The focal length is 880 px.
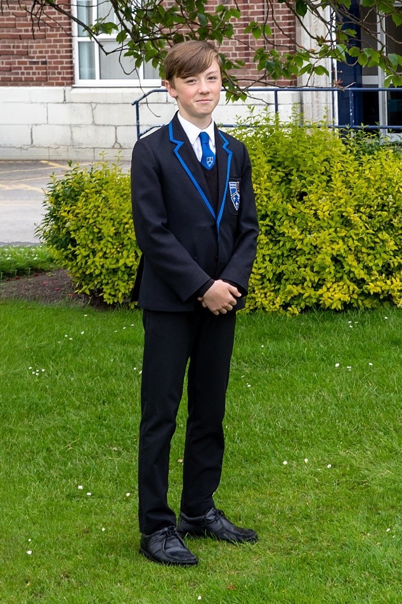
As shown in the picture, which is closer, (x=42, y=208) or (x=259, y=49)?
(x=259, y=49)

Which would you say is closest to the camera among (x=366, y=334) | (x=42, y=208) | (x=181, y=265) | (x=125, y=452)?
(x=181, y=265)

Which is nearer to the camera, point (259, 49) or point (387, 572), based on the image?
point (387, 572)

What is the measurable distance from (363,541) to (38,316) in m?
4.67

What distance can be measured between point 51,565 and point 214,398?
1.00m

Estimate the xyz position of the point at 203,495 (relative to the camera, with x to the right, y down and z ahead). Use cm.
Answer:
(1, 84, 383)

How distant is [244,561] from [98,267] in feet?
14.4

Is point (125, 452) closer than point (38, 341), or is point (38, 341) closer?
point (125, 452)

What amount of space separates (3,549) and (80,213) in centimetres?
430

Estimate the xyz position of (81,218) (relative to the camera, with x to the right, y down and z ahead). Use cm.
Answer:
(-106, -74, 781)

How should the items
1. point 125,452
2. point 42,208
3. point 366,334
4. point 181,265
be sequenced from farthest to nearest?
point 42,208 > point 366,334 > point 125,452 > point 181,265

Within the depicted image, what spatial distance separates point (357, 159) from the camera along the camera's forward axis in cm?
808

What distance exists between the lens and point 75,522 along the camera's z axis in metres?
4.18

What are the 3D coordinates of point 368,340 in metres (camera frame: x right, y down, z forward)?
(1.25, 0.29, 6.57)

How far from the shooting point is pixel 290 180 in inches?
297

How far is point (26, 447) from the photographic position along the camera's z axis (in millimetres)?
5176

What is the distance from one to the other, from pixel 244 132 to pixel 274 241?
1.14 m

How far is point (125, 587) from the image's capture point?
350cm

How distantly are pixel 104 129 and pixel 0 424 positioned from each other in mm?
13798

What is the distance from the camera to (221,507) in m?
4.27

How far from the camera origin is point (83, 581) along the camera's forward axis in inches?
142

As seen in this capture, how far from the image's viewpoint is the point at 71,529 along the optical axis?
13.5 ft

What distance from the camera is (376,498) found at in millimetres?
4219
